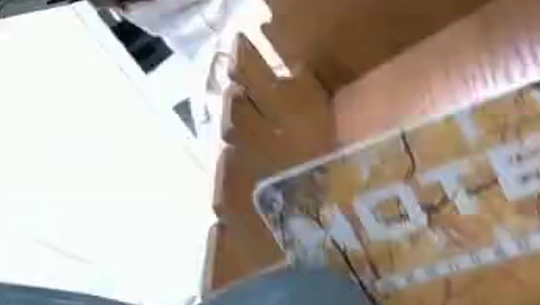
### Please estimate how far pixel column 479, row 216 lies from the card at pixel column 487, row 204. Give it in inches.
0.1 inches

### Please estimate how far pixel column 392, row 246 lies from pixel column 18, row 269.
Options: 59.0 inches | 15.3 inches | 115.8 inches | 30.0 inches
15.3 inches

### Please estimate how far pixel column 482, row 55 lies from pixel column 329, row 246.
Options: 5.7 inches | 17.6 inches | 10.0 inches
5.7 inches

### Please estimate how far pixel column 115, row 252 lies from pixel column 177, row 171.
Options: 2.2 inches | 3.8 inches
3.8 inches

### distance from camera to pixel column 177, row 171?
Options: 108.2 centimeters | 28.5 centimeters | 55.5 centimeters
55.5 centimeters

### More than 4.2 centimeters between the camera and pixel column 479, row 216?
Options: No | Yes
Yes

